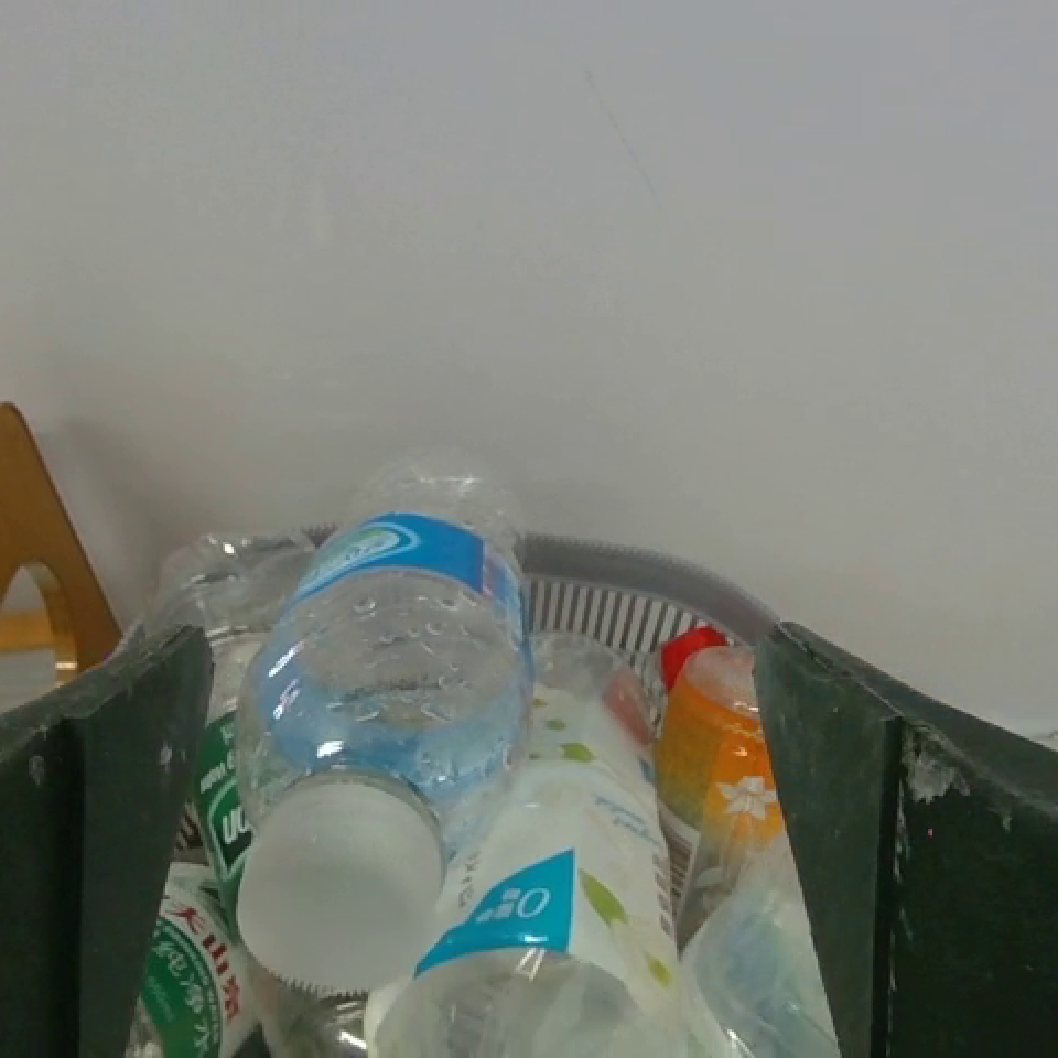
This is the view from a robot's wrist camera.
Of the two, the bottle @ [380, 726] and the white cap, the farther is the bottle.
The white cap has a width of 3.0 cm.
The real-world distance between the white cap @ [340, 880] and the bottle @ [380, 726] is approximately 3.7 cm.
